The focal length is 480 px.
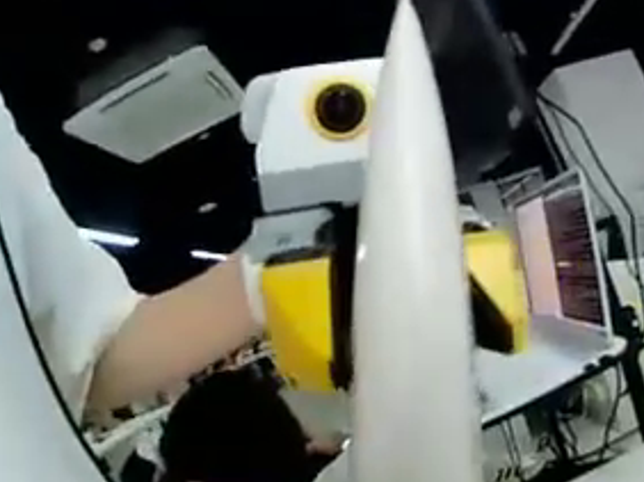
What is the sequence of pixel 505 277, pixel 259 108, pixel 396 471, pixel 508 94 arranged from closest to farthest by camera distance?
pixel 396 471, pixel 505 277, pixel 259 108, pixel 508 94

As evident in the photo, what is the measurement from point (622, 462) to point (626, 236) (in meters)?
4.197

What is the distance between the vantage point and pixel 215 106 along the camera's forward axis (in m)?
3.020

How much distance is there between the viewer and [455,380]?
82 millimetres

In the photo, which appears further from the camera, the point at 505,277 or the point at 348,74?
the point at 348,74

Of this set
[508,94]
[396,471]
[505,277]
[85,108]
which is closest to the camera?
[396,471]

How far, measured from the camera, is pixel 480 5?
1.460 ft

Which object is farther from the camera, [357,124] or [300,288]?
[357,124]

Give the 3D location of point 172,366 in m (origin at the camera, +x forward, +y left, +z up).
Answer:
(0.339, 0.115, -0.090)

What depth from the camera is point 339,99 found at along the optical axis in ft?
0.648

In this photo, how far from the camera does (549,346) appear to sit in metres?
0.673

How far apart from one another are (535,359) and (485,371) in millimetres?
95

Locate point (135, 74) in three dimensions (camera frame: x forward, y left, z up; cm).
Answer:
(258.9, 113.8, 99.0)

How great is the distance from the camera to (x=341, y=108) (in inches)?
7.80

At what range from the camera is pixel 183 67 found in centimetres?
256.2

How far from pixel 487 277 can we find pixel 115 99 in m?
2.945

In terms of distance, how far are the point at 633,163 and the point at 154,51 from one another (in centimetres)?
424.9

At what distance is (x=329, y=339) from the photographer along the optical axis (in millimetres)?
104

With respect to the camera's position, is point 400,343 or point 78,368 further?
point 78,368

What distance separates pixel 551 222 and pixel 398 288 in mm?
679

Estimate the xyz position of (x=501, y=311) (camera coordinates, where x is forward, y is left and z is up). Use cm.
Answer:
(10.6, -4.2, -1.6)

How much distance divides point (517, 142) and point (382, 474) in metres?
0.473

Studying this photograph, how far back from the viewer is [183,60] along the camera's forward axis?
8.226 feet
